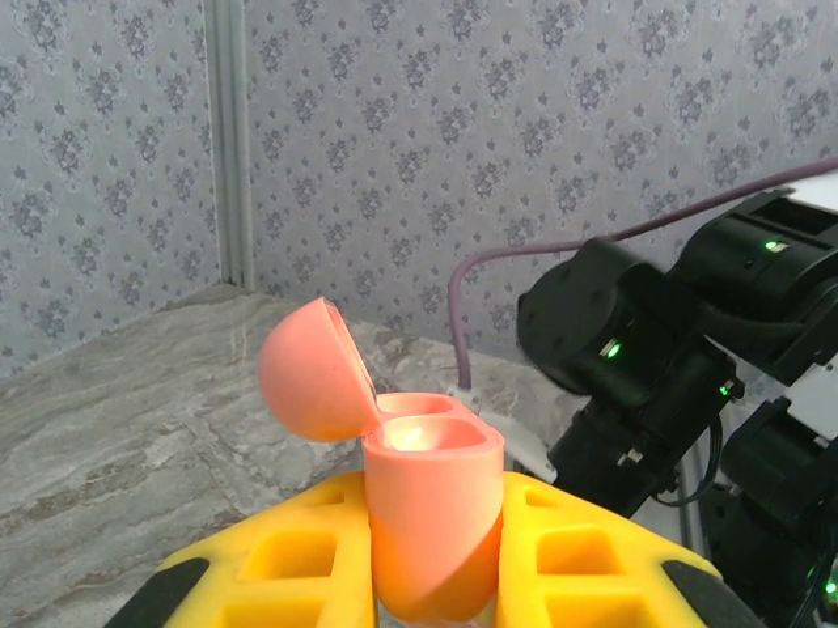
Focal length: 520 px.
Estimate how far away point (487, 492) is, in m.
0.071
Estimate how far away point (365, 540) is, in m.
0.067
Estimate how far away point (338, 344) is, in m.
0.068
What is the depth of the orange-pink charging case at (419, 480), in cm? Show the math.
True span ~ 4.9 cm
Opposite edges: (314, 301), (489, 600)
Span in the image = sqrt((489 - 314)**2 + (600 - 301)**2) = 346 px
Distance from the camera = focal length * true span / span in the image = 520 * 4.9 / 346 = 7.4 cm
